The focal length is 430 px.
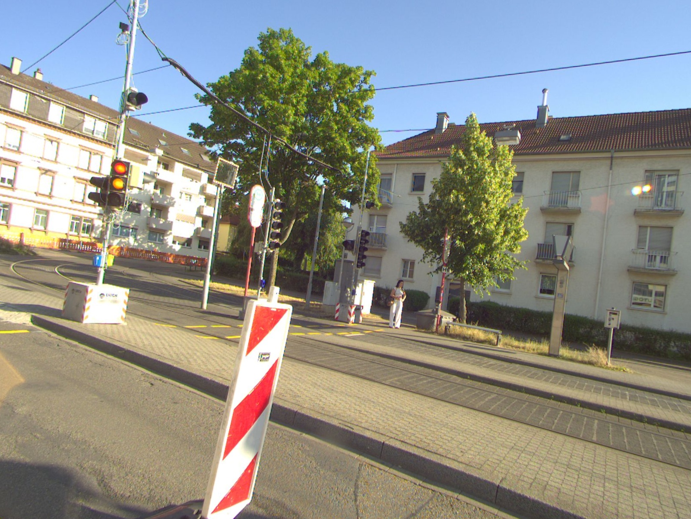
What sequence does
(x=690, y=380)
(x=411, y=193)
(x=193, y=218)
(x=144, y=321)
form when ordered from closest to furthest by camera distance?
(x=144, y=321) → (x=690, y=380) → (x=411, y=193) → (x=193, y=218)

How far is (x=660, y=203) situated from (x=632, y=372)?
1350cm

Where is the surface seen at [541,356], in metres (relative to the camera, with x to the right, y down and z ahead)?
(5.92, 2.81, 12.50)

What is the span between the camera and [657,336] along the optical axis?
17.7 m

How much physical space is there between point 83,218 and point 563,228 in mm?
45379

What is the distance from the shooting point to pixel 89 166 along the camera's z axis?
45987 mm

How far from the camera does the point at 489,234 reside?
46.7ft

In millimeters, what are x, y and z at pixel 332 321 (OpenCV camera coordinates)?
(-442, 2139, 15271)

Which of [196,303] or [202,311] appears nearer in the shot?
[202,311]

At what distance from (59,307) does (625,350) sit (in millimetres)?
20863

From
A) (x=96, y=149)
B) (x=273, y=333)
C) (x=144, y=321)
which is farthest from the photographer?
(x=96, y=149)

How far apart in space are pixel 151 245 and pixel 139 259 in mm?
7891

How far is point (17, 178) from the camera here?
41186mm

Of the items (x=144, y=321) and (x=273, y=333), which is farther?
(x=273, y=333)

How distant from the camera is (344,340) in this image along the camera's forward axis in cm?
1084

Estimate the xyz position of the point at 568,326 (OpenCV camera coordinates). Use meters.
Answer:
(10.49, 3.02, 19.40)

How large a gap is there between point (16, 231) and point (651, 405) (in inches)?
1960

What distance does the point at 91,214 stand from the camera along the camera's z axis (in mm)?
46402

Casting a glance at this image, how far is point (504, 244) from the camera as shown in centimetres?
1410

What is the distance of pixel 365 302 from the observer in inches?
727

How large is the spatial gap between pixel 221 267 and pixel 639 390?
2852 centimetres

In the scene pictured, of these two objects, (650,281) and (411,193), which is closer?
(650,281)

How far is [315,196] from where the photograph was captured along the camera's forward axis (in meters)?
19.0
